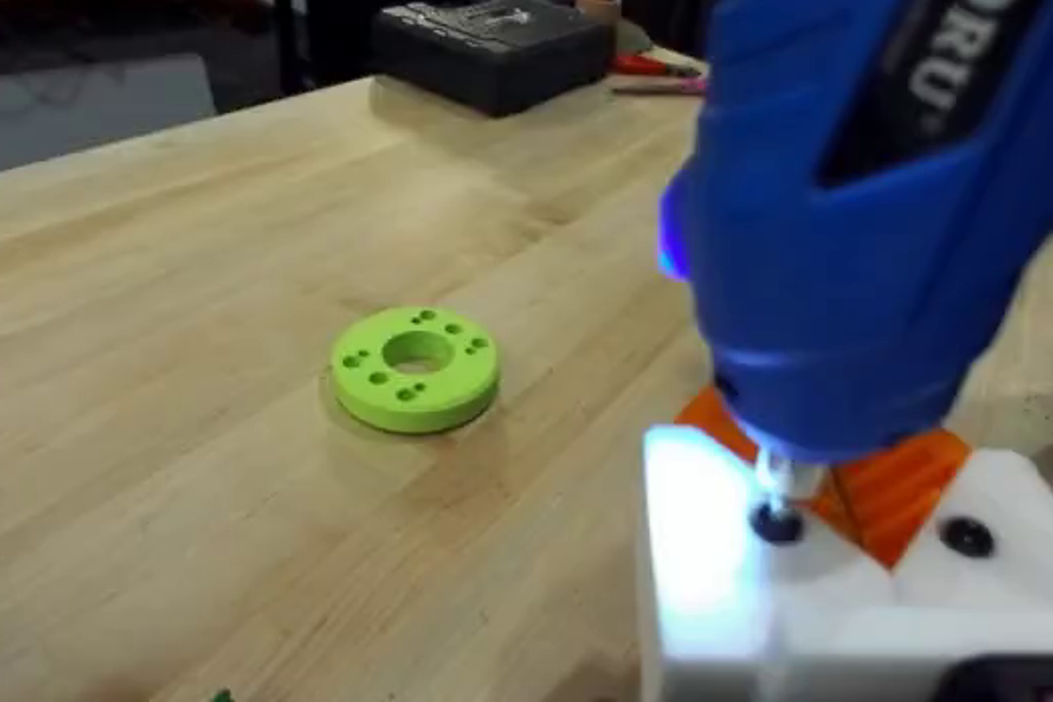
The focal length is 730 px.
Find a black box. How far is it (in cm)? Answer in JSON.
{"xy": [499, 53], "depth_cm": 69.3}
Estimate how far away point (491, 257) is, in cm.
52.5
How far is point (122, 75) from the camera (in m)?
1.31
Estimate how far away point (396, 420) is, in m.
0.37
